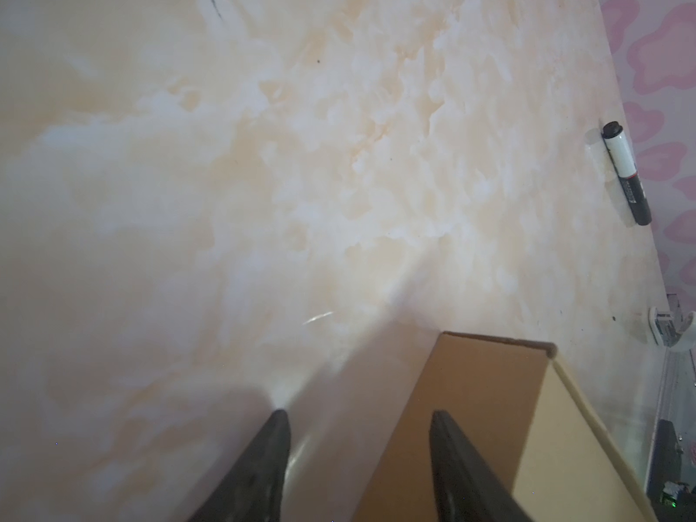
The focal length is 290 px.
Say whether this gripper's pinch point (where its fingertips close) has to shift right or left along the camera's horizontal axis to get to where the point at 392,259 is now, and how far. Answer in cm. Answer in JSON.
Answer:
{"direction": "right", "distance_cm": 1.8}

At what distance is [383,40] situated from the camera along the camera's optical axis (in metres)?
0.14

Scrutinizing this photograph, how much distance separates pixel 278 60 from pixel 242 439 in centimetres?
12.3

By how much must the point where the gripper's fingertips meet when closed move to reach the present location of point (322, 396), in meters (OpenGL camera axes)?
(-0.012, 0.004, -0.015)

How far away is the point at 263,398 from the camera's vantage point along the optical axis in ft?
0.32

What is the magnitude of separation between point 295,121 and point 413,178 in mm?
63

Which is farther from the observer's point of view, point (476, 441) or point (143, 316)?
point (476, 441)

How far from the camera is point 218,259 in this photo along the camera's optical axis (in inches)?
3.67

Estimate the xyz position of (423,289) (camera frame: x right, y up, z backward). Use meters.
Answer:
(0.037, -0.013, -0.142)

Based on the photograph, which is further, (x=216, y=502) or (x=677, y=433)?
(x=677, y=433)

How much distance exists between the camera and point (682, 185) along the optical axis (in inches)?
16.01

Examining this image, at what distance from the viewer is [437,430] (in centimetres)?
8.5

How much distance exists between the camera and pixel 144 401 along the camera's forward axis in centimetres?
8.1

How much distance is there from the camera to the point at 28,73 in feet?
0.24

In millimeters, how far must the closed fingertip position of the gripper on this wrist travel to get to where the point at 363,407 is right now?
26

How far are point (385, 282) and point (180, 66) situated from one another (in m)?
0.10

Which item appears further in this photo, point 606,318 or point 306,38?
point 606,318

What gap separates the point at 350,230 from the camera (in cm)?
12.1

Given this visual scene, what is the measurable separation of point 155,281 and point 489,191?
17.8 centimetres

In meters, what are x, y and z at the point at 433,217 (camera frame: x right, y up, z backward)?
(0.045, 0.021, -0.149)

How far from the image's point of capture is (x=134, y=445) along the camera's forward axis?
7.9cm

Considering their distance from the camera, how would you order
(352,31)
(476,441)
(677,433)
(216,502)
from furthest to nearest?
(677,433) → (352,31) → (476,441) → (216,502)

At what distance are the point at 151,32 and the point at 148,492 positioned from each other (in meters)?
0.12

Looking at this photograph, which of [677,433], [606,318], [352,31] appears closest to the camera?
[352,31]

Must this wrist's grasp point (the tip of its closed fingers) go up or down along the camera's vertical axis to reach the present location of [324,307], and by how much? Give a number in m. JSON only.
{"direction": "up", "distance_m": 0.034}

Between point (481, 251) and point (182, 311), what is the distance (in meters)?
0.15

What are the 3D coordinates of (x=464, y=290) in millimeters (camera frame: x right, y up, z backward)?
(65, -15, -160)
